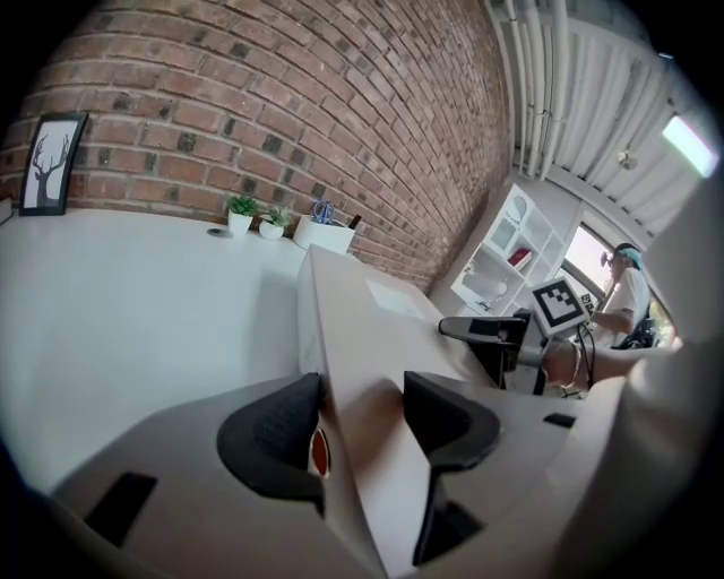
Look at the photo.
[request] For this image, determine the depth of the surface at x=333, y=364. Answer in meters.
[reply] Approximately 0.10 meters.
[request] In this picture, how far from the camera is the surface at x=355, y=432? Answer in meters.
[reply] Approximately 0.07 meters.
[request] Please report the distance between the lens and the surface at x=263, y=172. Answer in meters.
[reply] Approximately 0.36 meters.
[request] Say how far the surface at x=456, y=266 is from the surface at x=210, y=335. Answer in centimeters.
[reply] Approximately 189 centimeters.
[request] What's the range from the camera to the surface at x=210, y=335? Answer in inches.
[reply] Approximately 5 inches.
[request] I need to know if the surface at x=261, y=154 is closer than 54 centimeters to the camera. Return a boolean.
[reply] True
